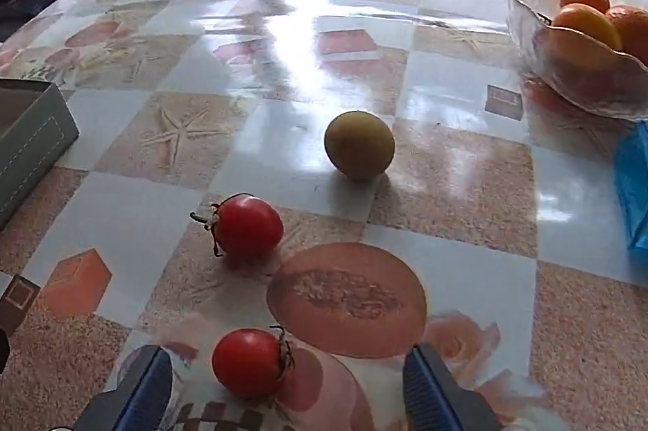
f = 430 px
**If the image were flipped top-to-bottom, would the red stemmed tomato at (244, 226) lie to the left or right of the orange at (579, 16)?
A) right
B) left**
B)

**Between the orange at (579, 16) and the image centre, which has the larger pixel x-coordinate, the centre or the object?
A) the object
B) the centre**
A)

